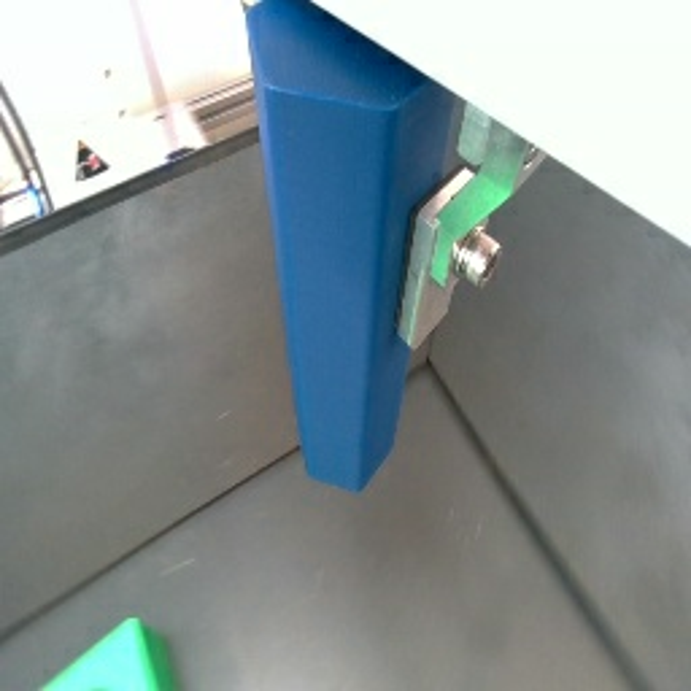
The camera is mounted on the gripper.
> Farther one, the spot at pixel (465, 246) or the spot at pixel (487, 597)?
The spot at pixel (487, 597)
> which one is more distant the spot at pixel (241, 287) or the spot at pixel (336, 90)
The spot at pixel (241, 287)
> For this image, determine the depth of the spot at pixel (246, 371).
38.2 centimeters
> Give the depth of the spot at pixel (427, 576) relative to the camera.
34.9 centimeters
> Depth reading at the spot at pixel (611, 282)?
33.9 centimeters
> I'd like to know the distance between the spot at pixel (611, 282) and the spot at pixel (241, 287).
30.9 centimeters
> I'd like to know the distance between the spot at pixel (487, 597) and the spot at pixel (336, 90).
33.7 centimeters
